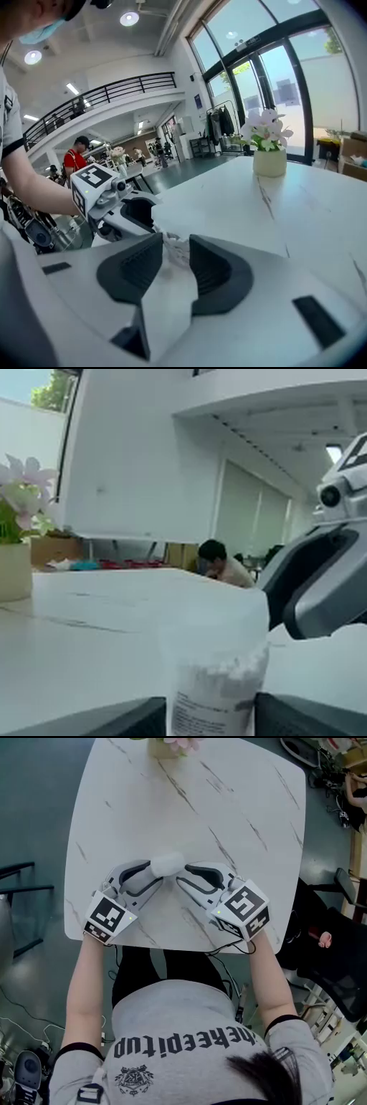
camera-to-small white cotton swab container at column 211, row 725 distance (meters)	0.08
Distance (pixel column 261, row 425, the small white cotton swab container at column 211, row 725) (meters)	3.73
range to pixel column 111, row 405 (meters)	2.38
pixel column 170, row 426 z distance from camera (meters)	2.86
pixel column 10, row 497 z distance from camera (meters)	0.27
camera-to-pixel column 261, row 425 distance (meters)	3.16
depth of pixel column 12, row 704 (meters)	0.13
more distant of pixel column 118, row 678 / pixel column 136, row 516	pixel column 136, row 516
